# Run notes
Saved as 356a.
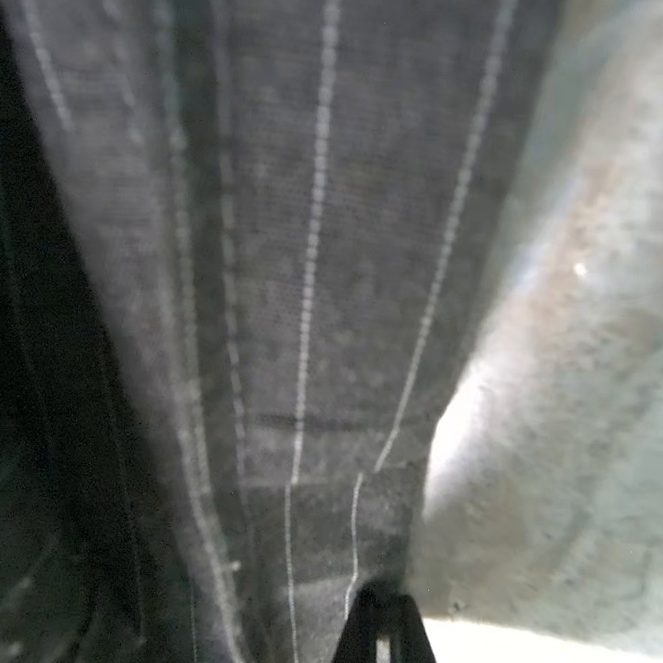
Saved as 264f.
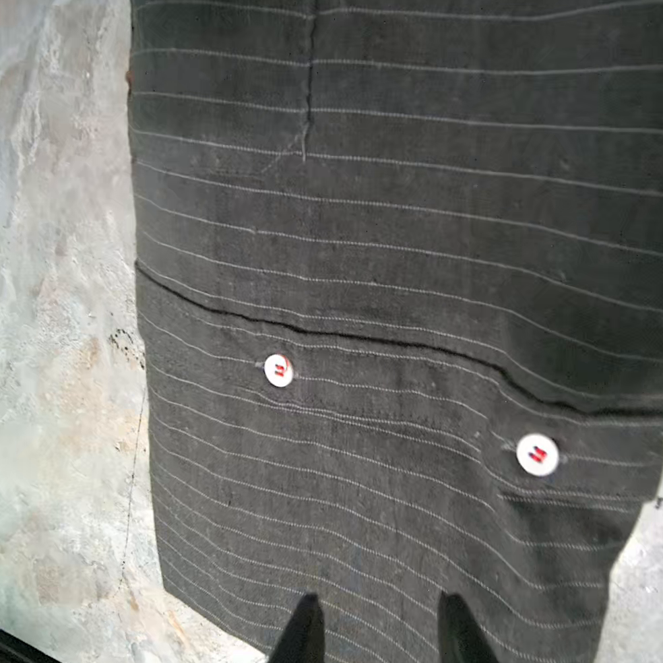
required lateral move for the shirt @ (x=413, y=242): right
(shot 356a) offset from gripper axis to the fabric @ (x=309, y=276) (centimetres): left: 0.7 and up: 7.1
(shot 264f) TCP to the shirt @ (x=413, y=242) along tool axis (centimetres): 8.9
